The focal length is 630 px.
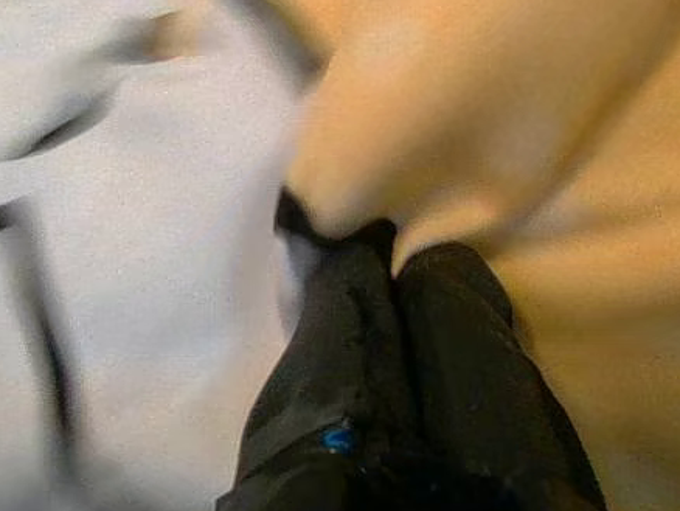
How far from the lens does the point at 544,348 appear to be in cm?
8.9

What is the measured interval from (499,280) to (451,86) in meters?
0.029

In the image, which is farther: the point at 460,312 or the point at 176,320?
the point at 176,320

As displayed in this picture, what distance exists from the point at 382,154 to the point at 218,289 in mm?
36

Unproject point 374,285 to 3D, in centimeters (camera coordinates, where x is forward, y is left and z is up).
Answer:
(8.0, -0.4, -0.4)

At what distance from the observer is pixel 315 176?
90 millimetres

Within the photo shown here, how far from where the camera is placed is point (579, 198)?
0.086 metres

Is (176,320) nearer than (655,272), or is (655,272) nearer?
(655,272)

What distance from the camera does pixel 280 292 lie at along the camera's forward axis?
0.098 meters

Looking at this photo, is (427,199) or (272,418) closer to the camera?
(272,418)

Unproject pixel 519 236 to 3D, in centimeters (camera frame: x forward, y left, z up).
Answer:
(8.9, -2.6, 0.3)

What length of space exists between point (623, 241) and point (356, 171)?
1.47 inches

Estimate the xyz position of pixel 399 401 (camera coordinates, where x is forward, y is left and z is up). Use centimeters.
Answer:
(6.4, -0.6, -1.5)

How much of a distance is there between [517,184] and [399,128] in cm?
1.9

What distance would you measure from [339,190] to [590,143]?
0.116ft

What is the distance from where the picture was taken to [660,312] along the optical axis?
8.2cm

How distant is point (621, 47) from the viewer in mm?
79

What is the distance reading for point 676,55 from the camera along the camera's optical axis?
0.081 metres

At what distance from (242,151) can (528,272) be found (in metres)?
0.050

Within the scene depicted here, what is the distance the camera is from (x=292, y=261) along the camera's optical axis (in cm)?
9.4

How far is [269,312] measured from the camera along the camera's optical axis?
0.099 metres
